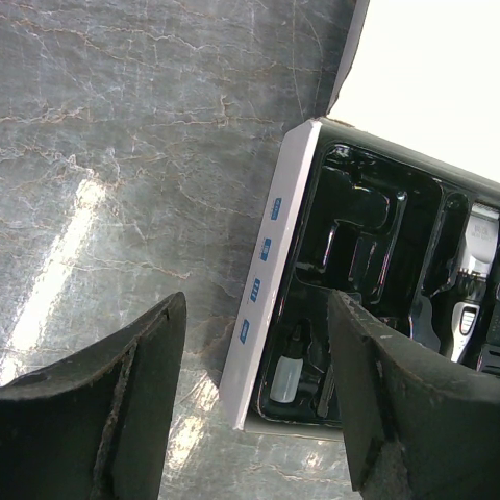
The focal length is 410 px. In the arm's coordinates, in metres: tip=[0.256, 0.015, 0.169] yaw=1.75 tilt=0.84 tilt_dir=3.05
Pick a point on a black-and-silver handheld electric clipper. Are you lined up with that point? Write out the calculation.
Black-and-silver handheld electric clipper: pixel (480, 236)
Going straight down, the gripper lands at: (197, 261)
Gap right in the image: about 0.219 m
Gap up in the image: about 0.016 m
Image right, in the arm's axes = (cos(yaw), sin(yaw)) = (cos(1.75), sin(1.75)) = (-0.178, 0.984)
Image up, in the arm's axes = (-sin(yaw), cos(yaw)) = (-0.984, -0.178)
Move = gap right * image right + gap up * image up = 0.219 * (-0.178, 0.984) + 0.016 * (-0.984, -0.178) = (-0.055, 0.213) m
Target = tip + move = (0.256, 0.015) + (-0.055, 0.213) = (0.201, 0.228) m
Distance to move = sqrt((-0.055)^2 + 0.213^2) = 0.220 m
Lined up (within 0.02 m)? 0.220 >= 0.02, so no
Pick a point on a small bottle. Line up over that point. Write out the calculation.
Small bottle: pixel (289, 369)
Going straight down, the gripper lands at: (197, 261)
Gap right in the image: about 0.054 m
Gap up in the image: about -0.071 m
Image right, in the arm's axes = (cos(yaw), sin(yaw)) = (cos(1.75), sin(1.75)) = (-0.178, 0.984)
Image up, in the arm's axes = (-sin(yaw), cos(yaw)) = (-0.984, -0.178)
Move = gap right * image right + gap up * image up = 0.054 * (-0.178, 0.984) + (-0.071) * (-0.984, -0.178) = (0.060, 0.066) m
Target = tip + move = (0.256, 0.015) + (0.060, 0.066) = (0.316, 0.081) m
Distance to move = sqrt(0.060^2 + 0.066^2) = 0.089 m
Lined up before the move (within 0.02 m)? 0.089 >= 0.02, so no
